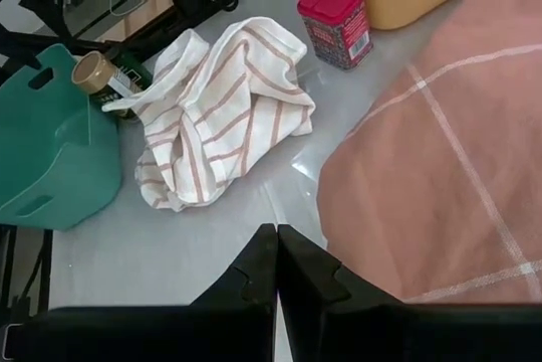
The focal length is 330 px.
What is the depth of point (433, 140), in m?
0.28
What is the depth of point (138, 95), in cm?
40.8
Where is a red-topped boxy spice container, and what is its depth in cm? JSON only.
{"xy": [336, 23], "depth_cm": 33.6}
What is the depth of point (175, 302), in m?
0.38
